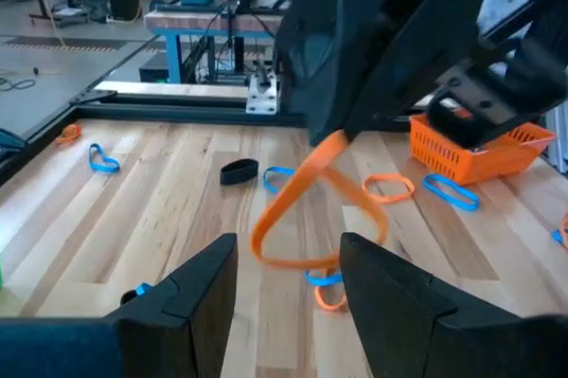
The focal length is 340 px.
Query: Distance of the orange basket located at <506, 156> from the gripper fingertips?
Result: 0.432 m from the fingertips.
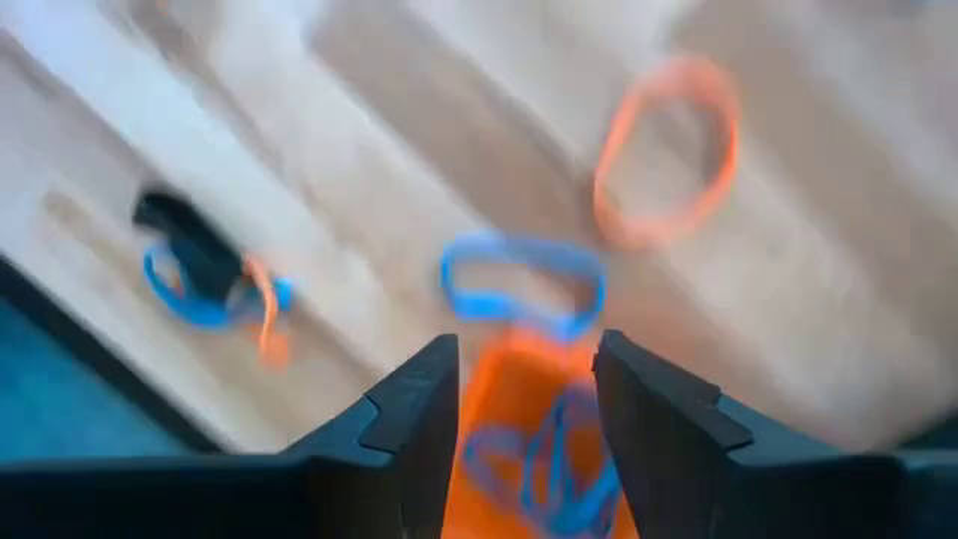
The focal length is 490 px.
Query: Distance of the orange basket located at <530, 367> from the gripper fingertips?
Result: 0.116 m from the fingertips.
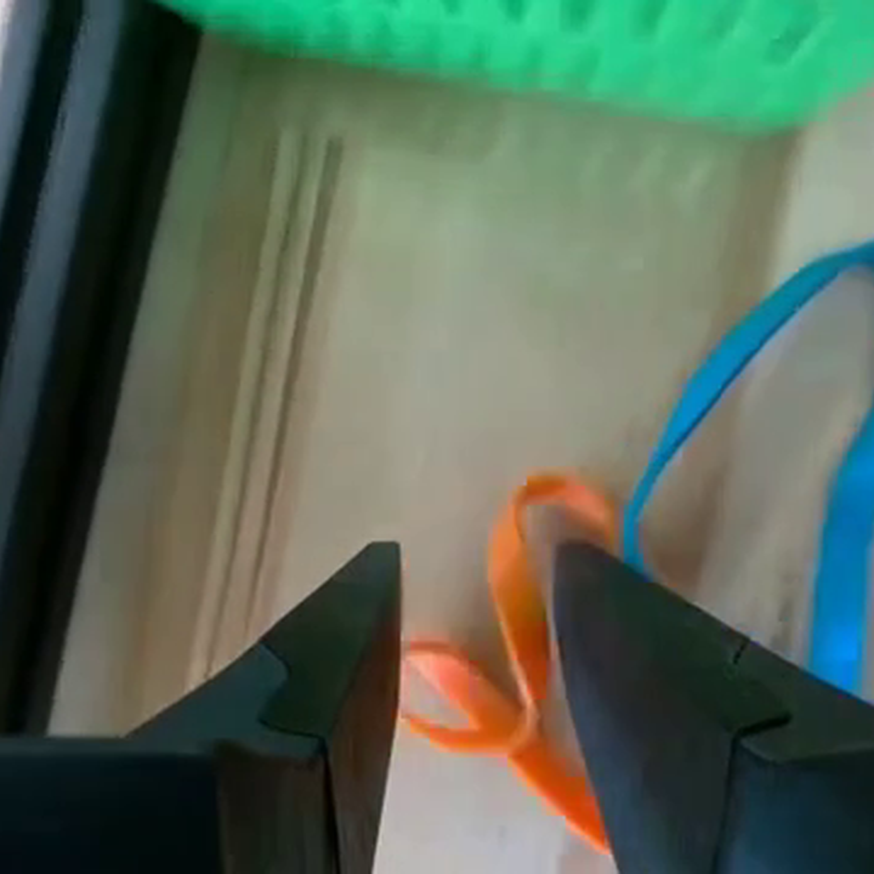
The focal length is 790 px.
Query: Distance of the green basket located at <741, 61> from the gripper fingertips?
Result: 0.072 m from the fingertips.
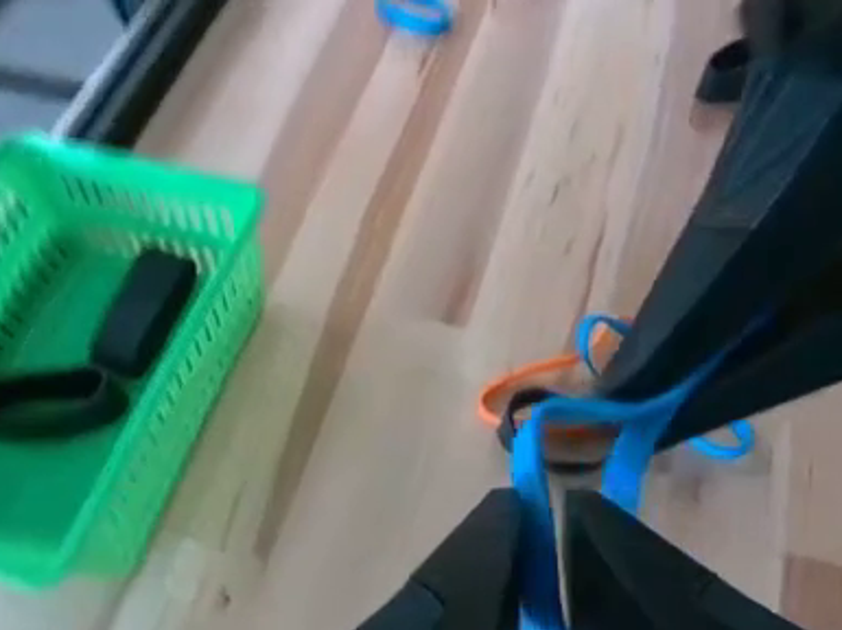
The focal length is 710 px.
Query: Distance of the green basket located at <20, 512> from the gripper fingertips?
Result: 0.233 m from the fingertips.
